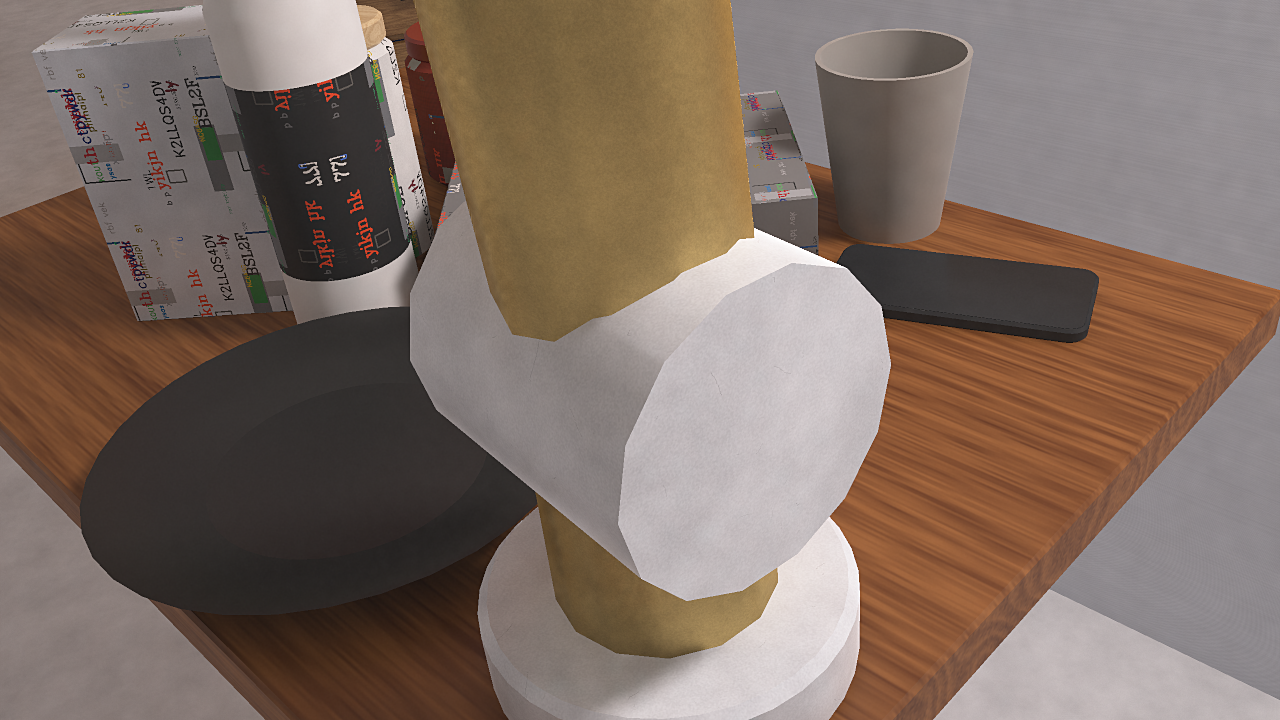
The plate at (294, 477) vs the cup at (892, 128): is the first one nearer the camera?
A. No B. Yes
B

The point at (1223, 248) vs the phone at (976, 292): is the first one nearer the camera?
A. No B. Yes
A

The box at (163, 163) vs the point at (1147, 216): is the first one nearer the camera?
A. Yes B. No
A

The point at (921, 196) vs the point at (537, 115): is the first one nearer the camera?
A. Yes B. No
B

The point at (1201, 74) vs the point at (825, 155): is the first one nearer the camera?
A. No B. Yes
B

i need the depth for the point at (814, 666)
A. 15.0 inches B. 10.5 inches C. 30.6 inches D. 21.4 inches
A

